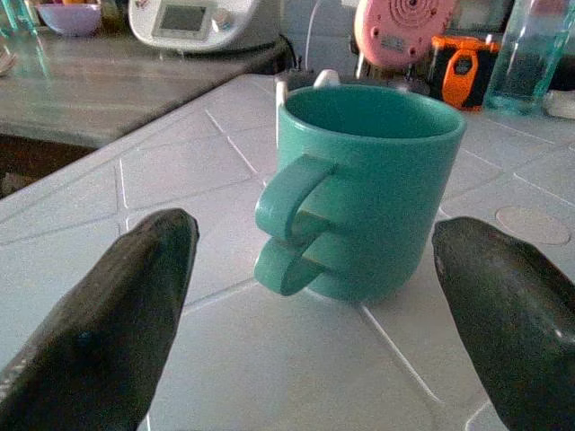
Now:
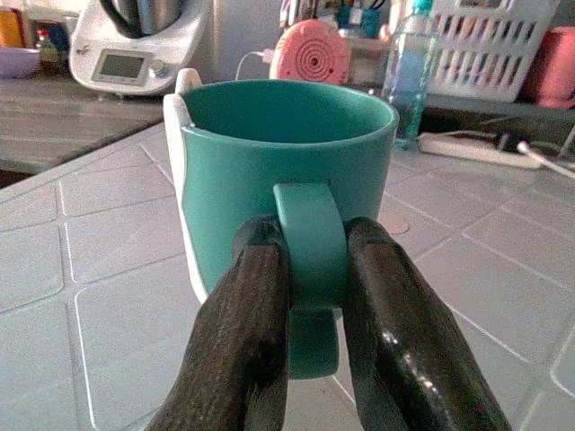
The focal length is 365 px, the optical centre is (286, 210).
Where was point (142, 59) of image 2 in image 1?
[204, 9]
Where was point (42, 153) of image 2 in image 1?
[103, 123]
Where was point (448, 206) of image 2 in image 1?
out of view
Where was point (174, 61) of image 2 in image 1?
[239, 9]
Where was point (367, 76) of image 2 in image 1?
[479, 18]
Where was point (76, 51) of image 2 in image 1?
[136, 4]
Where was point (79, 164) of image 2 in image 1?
[141, 137]
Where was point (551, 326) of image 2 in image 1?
out of view
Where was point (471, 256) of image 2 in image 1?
out of view
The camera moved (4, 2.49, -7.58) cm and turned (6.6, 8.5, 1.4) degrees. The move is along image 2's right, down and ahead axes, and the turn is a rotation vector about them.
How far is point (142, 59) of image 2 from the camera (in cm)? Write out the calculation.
Same point in image 1: (204, 9)
Lens distortion: small
Corrected for the turn = (204, 9) rotated by (-6.6, -8.5, -1.4) degrees = (147, 56)
Parallax in x = 147 − 142 = 5 px, too small to triangulate
Estimated depth ≈ 78.2 cm
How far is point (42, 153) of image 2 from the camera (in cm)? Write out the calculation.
Same point in image 1: (103, 123)
Lens distortion: small
Corrected for the turn = (103, 123) rotated by (-6.6, -8.5, -1.4) degrees = (32, 166)
Parallax in y = 166 − 153 = 13 px
Pixels from centre = 166 − 210 = -44 px
Depth = (focal length × move down − pixels from centre × move ahead) ÷ parallax = (365 × 2.49 − (-44) × (-7.58)) ÷ 13 = (908.85 − 333.52) ÷ 13 = 575.33 ÷ 13 = 44.3 cm
